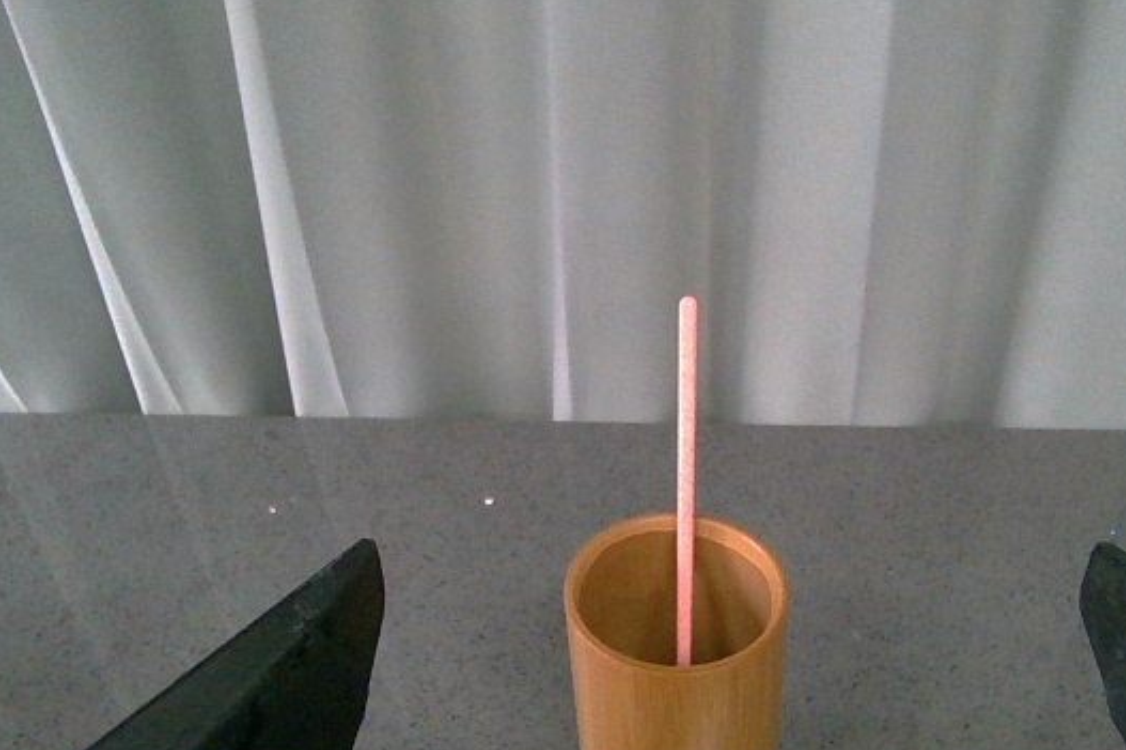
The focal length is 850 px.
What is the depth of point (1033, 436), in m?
0.628
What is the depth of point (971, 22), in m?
0.501
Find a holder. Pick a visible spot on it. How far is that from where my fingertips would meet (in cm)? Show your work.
Where the fingertips would meet: at (713, 565), depth: about 10.0 cm
Holder: at (678, 748), depth: about 30.0 cm
Ahead = object depth - fingertip depth = 30.0 - 10.0 = 20.0 cm
Right of the fingertips: about 0.3 cm
Down from the fingertips: about 11.0 cm
Total distance = sqrt(ahead^2 + right^2 + down^2) = sqrt(20.0^2 + 0.3^2 + 11.0^2) = 22.8 cm
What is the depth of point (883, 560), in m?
0.517
